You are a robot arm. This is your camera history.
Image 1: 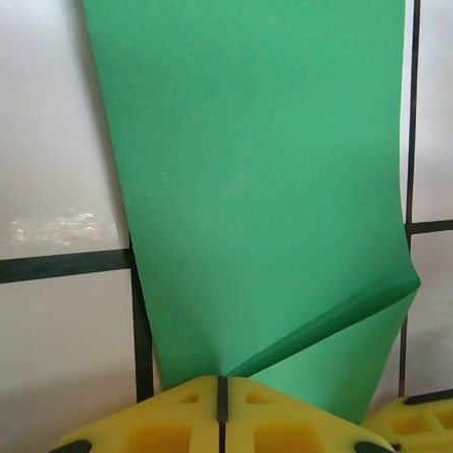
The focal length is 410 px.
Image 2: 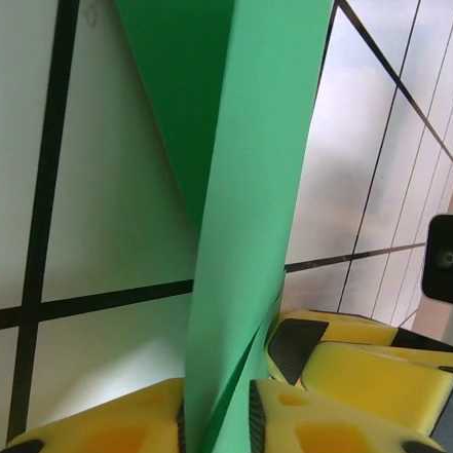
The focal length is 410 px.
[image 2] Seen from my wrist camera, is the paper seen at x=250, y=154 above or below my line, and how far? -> 0.053 m up
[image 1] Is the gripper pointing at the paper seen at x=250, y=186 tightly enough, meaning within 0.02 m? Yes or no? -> no
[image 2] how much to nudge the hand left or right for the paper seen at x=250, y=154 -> 0.005 m right
